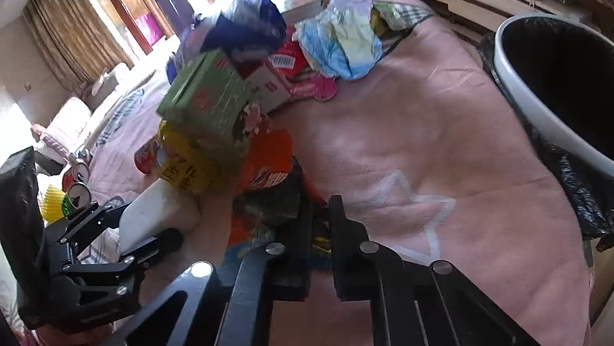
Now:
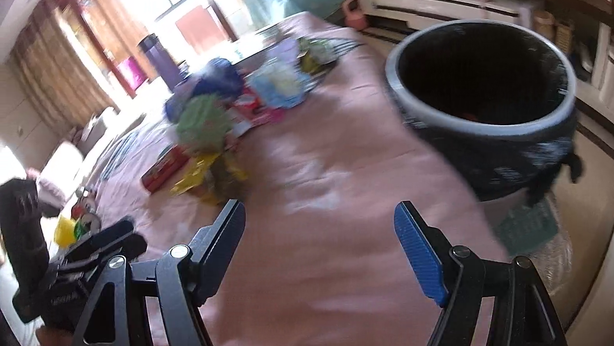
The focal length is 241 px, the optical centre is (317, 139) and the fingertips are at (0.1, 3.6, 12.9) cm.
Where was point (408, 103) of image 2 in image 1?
[535, 111]
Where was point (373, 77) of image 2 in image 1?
[471, 60]
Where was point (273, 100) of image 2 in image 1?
[330, 64]
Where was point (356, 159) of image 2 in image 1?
[463, 180]
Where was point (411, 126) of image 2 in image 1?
[537, 143]
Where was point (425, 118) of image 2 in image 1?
[561, 140]
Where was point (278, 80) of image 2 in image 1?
[343, 36]
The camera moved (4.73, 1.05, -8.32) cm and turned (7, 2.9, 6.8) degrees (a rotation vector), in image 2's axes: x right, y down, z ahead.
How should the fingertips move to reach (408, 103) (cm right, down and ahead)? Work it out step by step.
Same point in image 1: (535, 111)
Lens distortion: too large to triangulate
Depth by eye ≈ 18.5 cm
Right of the camera ≈ 7.4 cm
Down from the camera ≈ -2.9 cm
Offset = (right, down, depth) − fingertips = (7.4, -2.9, 18.5) − (0.1, 3.6, 12.9) = (7.3, -6.5, 5.6) cm
Between the fingers? no
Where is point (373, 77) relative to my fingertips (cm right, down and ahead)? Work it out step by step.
Same point in image 1: (471, 60)
Lens distortion: too large to triangulate
Depth by eye ≈ 25.3 cm
Right of the camera ≈ 6.2 cm
Down from the camera ≈ -6.8 cm
Offset = (right, down, depth) − fingertips = (6.2, -6.8, 25.3) − (0.1, 3.6, 12.9) = (6.1, -10.4, 12.4) cm
Between the fingers? no
